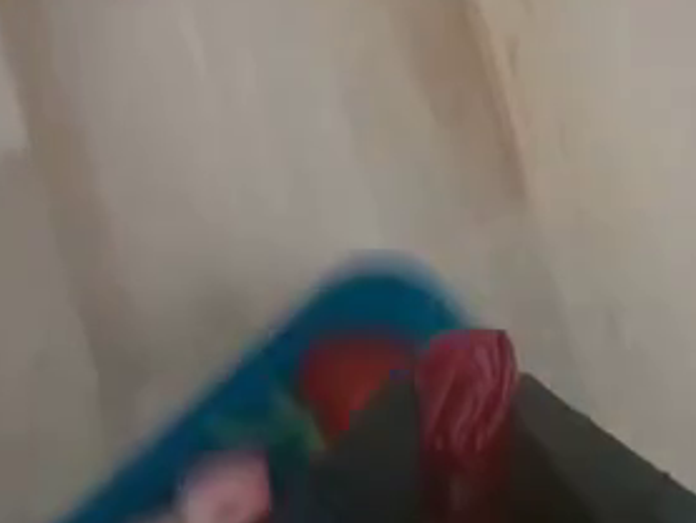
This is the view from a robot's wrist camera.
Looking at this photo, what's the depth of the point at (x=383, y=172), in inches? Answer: I'd say 10.0 inches.
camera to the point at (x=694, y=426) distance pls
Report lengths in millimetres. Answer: About 254 millimetres.
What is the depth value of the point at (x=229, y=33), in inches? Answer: I'd estimate 10.0 inches.
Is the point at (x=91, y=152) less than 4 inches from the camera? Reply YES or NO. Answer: NO
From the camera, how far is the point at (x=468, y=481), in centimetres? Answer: 9.5 centimetres from the camera.
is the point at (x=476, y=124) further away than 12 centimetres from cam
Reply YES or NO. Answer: YES
